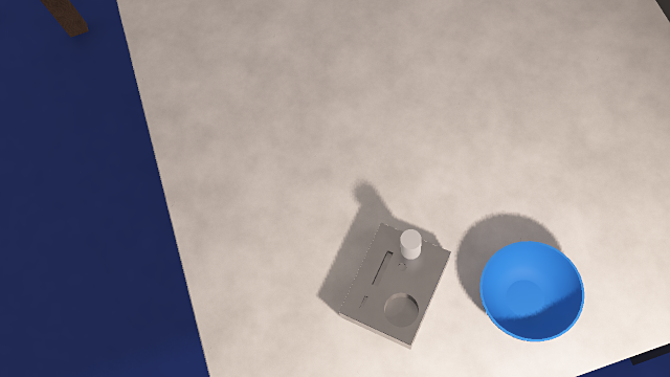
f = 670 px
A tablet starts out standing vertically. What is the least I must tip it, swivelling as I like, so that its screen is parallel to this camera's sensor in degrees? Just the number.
68

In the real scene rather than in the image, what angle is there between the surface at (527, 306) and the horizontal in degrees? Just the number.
0

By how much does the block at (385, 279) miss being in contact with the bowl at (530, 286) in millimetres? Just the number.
49

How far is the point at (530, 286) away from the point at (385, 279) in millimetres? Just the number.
198

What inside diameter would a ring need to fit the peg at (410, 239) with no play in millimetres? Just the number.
27

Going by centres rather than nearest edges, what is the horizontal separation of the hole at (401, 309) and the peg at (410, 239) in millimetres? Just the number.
83

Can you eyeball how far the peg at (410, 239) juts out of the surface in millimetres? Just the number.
49

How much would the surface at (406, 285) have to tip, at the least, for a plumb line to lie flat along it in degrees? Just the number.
90

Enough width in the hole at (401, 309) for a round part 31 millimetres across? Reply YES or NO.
YES.

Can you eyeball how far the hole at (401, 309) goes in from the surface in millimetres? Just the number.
26

